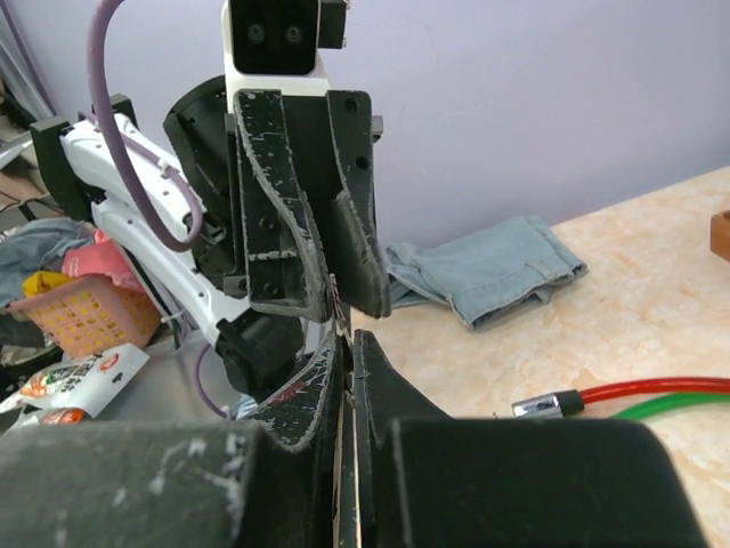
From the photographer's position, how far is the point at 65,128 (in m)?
0.420

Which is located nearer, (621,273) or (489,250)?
(621,273)

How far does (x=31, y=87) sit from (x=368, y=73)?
476 millimetres

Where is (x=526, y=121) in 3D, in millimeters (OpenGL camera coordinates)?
(252, 243, -693)

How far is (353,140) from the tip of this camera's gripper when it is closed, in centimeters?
9.7

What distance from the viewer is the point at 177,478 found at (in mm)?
31

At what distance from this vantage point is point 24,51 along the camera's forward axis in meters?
0.614

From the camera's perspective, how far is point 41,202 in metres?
0.716

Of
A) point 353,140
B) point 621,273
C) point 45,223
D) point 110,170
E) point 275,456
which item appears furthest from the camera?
point 45,223

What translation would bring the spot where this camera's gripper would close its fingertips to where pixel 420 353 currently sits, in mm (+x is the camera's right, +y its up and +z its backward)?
(73, -74, -410)

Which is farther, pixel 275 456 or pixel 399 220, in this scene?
pixel 399 220

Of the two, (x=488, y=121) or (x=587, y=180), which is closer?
(x=488, y=121)

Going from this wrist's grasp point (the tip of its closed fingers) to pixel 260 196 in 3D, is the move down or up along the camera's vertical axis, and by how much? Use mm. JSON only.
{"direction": "up", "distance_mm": 56}

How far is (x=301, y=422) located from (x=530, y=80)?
721 millimetres

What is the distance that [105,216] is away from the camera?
0.476m

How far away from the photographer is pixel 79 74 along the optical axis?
634 mm

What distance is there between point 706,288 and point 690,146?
36.4 centimetres

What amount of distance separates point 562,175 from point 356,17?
40.6 cm

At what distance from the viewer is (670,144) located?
715mm

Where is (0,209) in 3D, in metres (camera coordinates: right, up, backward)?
(-0.592, 0.111, -0.718)

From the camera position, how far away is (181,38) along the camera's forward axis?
61.7 cm

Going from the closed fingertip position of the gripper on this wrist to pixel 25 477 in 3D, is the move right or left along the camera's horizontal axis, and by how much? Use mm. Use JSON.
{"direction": "left", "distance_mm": 20}

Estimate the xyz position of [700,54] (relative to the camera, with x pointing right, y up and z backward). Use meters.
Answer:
(0.498, 0.331, -0.656)

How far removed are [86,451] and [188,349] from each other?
0.808m

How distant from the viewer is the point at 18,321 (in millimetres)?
913

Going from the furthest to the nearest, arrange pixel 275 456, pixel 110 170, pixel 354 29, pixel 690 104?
1. pixel 690 104
2. pixel 354 29
3. pixel 110 170
4. pixel 275 456

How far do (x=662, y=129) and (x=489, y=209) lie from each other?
293 mm
